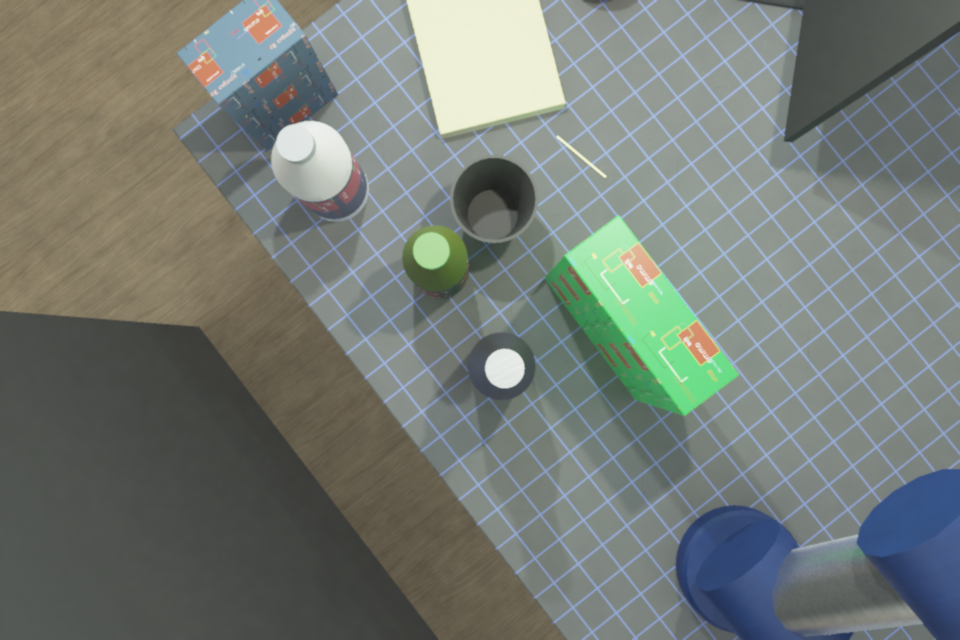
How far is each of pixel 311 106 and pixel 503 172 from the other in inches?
8.42

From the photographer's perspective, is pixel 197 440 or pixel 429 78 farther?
pixel 197 440

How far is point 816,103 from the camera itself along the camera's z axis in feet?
2.371

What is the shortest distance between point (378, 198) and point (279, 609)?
60.3 cm

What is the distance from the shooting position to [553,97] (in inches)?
34.34

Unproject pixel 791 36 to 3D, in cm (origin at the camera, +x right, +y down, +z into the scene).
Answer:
(33.0, -30.1, 89.6)

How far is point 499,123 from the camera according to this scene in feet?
2.910

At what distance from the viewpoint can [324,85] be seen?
84.5 cm

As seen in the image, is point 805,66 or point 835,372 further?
point 835,372

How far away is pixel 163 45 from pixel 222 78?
1.201 metres

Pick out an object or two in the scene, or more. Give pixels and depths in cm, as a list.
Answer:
- bottle (319, 170): 72.4 cm

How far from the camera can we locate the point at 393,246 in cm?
88.8

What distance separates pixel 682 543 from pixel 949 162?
0.489 m

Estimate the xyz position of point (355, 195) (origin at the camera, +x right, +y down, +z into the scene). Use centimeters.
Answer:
(-12.2, -12.2, 82.8)

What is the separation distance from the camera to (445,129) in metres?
0.871

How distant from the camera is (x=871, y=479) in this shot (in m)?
0.880

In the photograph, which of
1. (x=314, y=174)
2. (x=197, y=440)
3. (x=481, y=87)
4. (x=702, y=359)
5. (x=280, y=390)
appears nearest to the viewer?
(x=702, y=359)

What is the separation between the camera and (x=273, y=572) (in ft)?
3.984
